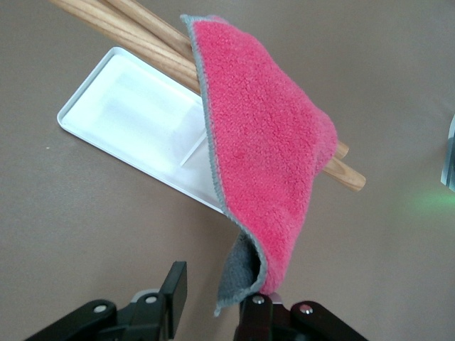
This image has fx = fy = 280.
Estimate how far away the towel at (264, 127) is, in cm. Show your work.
Real span ≈ 13.6 cm
Endpoints: (254, 37), (282, 281)
Span in pixels = √((282 − 254)² + (281 − 37)²) = 246 px
Depth = focal length × real span ÷ span in pixels = 280 × 13.6 ÷ 246 = 15.5 cm
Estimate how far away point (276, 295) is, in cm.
12.8
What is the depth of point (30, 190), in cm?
23.1
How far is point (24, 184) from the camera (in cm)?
23.0
